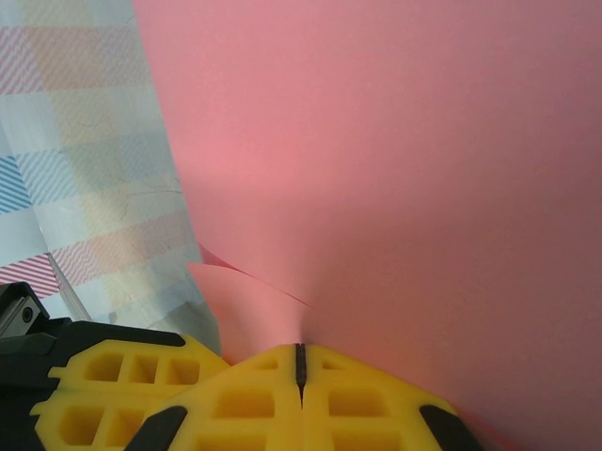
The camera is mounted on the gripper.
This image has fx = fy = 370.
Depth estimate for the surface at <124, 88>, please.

About 130 mm.

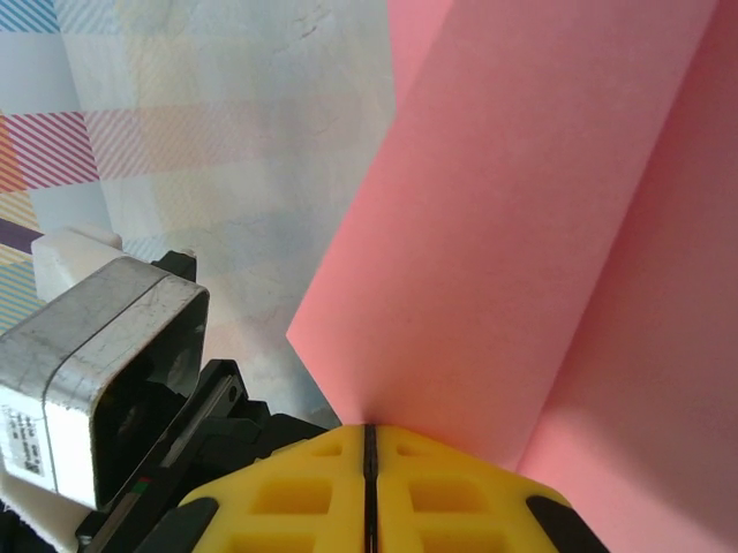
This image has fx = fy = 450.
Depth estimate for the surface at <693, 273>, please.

About 68 mm.

